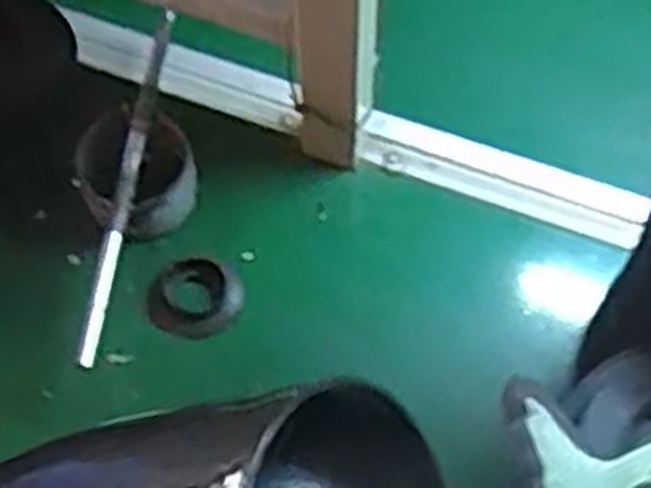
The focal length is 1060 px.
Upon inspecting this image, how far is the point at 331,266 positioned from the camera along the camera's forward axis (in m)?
0.713

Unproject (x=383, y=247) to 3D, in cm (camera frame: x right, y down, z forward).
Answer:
(4.0, 0.3, 71.7)

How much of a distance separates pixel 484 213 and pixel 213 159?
0.192m

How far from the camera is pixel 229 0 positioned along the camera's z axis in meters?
0.692

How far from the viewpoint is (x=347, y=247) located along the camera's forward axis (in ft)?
2.353

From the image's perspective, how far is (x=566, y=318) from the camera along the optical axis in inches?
27.11

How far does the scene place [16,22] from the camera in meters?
0.722

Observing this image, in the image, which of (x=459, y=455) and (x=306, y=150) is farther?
(x=306, y=150)

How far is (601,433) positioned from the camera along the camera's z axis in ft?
1.554

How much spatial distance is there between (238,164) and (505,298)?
20.8 cm

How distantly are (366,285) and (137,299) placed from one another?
15.0 centimetres

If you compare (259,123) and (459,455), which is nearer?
(459,455)

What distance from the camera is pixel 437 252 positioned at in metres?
0.713

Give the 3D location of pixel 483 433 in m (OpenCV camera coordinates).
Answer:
(0.101, 0.122, 0.672)

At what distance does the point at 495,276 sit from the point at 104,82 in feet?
0.981

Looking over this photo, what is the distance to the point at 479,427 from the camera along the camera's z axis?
0.674 metres

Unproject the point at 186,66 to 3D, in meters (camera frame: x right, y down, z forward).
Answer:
(-0.097, -0.124, 0.751)

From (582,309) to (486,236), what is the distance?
81mm

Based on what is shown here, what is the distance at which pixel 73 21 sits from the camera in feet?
2.509

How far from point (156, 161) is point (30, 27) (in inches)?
4.74
